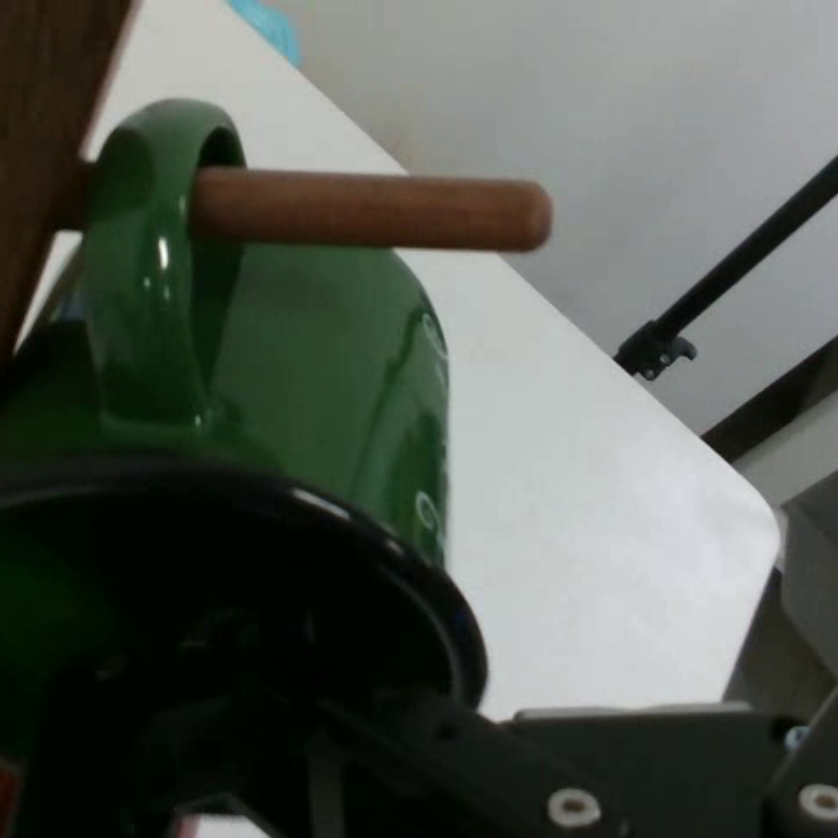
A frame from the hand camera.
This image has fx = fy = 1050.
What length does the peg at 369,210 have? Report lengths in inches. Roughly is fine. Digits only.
2
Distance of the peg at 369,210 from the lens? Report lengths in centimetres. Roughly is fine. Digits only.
14
